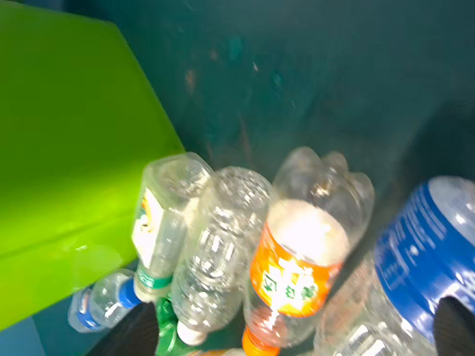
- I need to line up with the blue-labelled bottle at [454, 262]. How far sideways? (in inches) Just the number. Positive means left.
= -2.8
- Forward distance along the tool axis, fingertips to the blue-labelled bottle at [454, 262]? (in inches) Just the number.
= 1.3
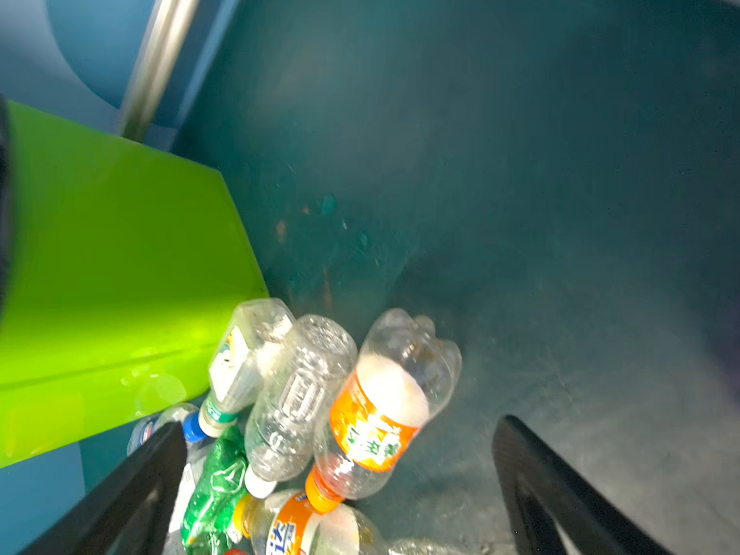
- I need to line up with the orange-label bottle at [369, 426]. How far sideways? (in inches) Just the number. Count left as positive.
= -1.1
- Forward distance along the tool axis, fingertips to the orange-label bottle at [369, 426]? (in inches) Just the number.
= 3.0
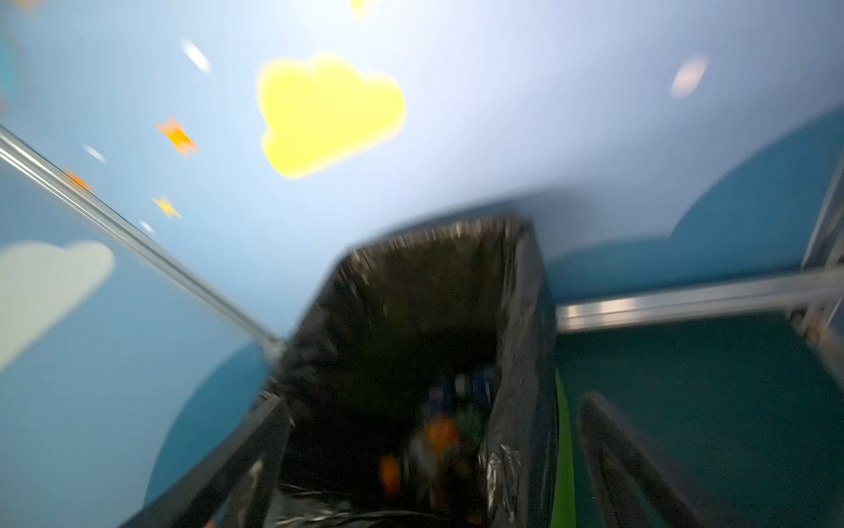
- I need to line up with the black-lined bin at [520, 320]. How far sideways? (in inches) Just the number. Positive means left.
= -3.2
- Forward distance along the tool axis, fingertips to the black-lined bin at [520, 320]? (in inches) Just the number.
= 5.0
